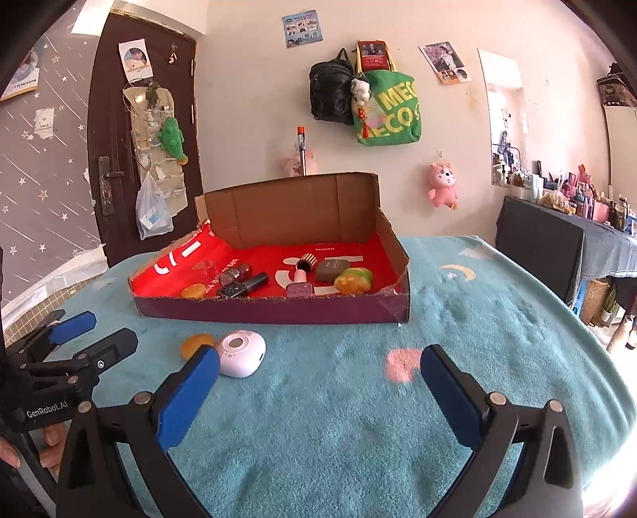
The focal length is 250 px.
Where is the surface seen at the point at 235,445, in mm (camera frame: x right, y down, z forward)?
(-58, 117, 132)

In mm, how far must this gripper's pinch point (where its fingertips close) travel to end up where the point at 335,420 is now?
69

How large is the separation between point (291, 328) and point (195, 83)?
67.21 inches

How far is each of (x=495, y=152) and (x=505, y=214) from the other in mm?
360

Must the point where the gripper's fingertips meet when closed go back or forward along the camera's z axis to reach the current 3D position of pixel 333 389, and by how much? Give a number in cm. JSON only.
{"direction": "forward", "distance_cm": 4.8}

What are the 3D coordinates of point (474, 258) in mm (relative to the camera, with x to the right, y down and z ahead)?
(283, -33, 380)

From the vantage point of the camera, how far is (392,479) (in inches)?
4.06

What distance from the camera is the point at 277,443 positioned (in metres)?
0.136

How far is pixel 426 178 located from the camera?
3.697ft

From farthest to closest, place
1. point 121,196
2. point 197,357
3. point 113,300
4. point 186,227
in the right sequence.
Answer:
point 186,227
point 121,196
point 113,300
point 197,357

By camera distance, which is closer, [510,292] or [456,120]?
[510,292]

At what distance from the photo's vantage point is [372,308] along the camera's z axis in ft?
0.768

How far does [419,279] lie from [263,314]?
0.218 m

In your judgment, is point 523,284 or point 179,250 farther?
point 179,250

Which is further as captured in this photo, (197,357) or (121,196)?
(121,196)

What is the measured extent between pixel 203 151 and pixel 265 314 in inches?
58.00

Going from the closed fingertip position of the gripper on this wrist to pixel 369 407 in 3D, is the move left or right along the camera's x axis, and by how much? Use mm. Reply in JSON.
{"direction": "right", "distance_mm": 36}

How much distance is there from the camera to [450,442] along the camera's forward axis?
4.57 inches

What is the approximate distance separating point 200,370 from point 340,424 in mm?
107

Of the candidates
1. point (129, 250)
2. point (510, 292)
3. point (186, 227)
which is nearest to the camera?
point (510, 292)

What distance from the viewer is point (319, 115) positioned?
99.4 centimetres

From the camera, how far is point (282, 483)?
0.107 metres

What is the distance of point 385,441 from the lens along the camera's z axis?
129mm

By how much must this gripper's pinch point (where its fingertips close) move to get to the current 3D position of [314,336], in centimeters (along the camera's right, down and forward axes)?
(-0.6, 2.4, 11.2)

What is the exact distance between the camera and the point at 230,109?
112.6 cm

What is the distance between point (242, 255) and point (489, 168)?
53.07 inches

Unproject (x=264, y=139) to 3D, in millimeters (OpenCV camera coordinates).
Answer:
(-306, -769, 1190)
